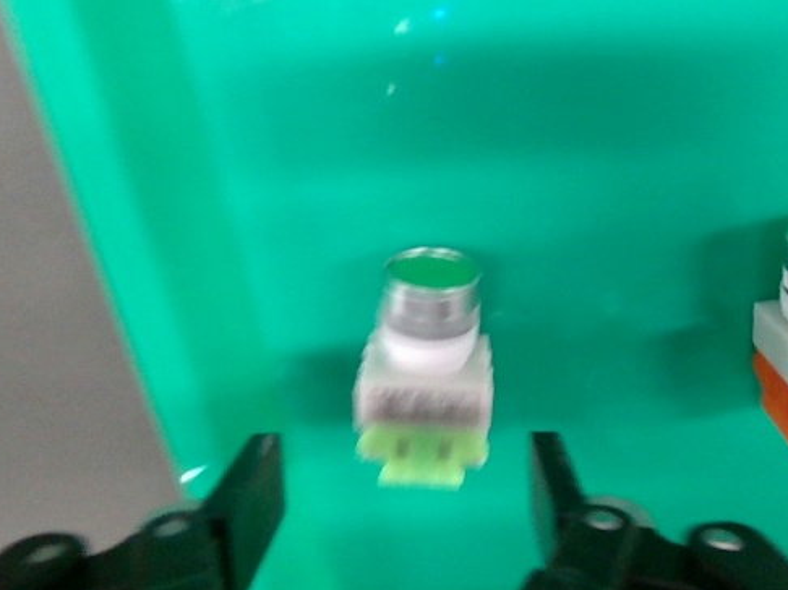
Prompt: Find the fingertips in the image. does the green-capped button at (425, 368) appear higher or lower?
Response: Higher.

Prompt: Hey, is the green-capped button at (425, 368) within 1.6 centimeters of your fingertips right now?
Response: No.

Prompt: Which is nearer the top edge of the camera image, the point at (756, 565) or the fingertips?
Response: The fingertips.

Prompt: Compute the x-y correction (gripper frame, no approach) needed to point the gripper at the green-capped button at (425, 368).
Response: 0.5 centimeters to the right, 2.9 centimeters up.

